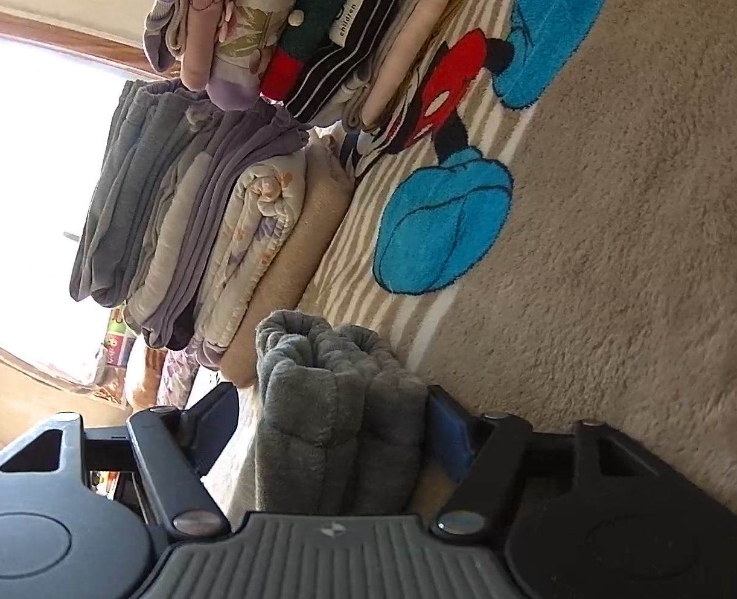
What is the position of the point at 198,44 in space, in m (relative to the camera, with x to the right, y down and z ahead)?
(-0.124, -0.192, 0.282)

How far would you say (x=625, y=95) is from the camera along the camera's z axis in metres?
0.11

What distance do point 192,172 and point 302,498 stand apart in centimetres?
34.0

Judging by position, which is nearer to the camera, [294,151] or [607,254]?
[607,254]

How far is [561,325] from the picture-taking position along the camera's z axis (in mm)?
116

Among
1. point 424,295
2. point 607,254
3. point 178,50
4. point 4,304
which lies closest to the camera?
point 607,254

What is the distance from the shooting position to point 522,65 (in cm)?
17.1

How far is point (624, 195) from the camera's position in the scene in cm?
10.5

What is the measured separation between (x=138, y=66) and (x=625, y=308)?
1.85 meters

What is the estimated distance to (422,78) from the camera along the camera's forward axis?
303 millimetres

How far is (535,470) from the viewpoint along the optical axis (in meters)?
0.08

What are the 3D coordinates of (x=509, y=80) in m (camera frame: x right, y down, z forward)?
(0.065, -0.098, 0.180)

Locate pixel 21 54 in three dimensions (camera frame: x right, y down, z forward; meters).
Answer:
(-1.502, -1.080, 1.312)

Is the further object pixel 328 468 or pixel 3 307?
pixel 3 307

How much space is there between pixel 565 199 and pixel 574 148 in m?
0.02

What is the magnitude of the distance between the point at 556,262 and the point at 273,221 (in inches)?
11.76

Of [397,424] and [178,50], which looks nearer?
[397,424]

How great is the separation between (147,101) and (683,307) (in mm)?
424

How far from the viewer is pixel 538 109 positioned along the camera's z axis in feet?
0.50

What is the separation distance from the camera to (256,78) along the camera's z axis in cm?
31.4

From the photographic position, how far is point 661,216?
0.09m

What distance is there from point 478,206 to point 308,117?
22.5cm

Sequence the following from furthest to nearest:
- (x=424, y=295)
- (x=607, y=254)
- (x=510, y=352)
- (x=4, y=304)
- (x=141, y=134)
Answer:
(x=4, y=304), (x=141, y=134), (x=424, y=295), (x=510, y=352), (x=607, y=254)
